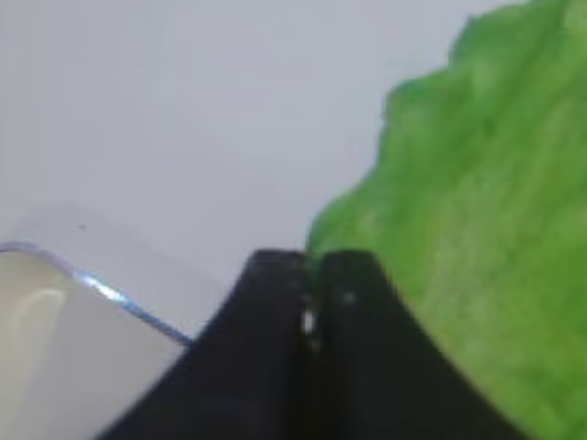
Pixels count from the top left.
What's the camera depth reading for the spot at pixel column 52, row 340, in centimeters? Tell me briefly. It's 39.4 centimeters away.
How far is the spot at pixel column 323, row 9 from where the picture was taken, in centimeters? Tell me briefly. Its depth is about 39.7 centimeters.
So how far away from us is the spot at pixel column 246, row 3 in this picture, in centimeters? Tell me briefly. The spot at pixel column 246, row 3 sits about 41.4 centimeters away.
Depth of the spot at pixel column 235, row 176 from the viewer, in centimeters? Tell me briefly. Depth: 39.0 centimeters.
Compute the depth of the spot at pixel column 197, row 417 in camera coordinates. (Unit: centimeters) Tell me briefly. I'd say 8.2 centimeters.
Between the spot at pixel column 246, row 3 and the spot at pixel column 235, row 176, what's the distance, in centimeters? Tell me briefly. Roughly 7.4 centimeters.
